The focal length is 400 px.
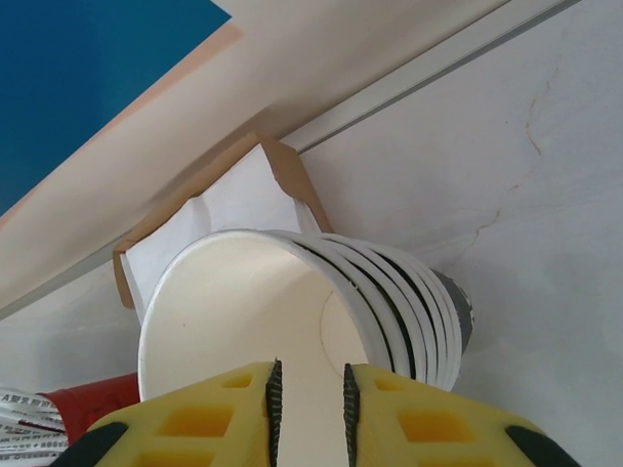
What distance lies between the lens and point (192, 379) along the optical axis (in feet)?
0.484

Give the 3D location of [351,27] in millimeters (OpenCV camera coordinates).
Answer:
(28, -142, 277)

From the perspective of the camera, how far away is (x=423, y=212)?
300mm

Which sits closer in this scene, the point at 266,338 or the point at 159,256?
the point at 266,338

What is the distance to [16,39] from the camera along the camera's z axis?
0.711 ft

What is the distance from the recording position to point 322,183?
0.348 meters

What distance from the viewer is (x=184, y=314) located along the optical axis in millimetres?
143

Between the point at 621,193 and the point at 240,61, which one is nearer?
the point at 621,193

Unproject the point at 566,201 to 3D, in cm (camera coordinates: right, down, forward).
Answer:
(16.0, -2.0, 25.3)

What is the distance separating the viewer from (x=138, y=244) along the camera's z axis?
401 millimetres

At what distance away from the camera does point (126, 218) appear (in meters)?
0.470

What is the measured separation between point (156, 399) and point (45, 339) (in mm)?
626

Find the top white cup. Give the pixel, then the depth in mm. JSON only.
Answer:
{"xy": [239, 309], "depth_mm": 162}

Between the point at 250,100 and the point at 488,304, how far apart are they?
0.771 feet

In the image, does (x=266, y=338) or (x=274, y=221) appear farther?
(x=274, y=221)

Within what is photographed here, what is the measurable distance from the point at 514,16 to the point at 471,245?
164 millimetres

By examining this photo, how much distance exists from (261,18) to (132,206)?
278 millimetres

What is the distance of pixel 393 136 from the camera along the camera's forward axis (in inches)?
12.50
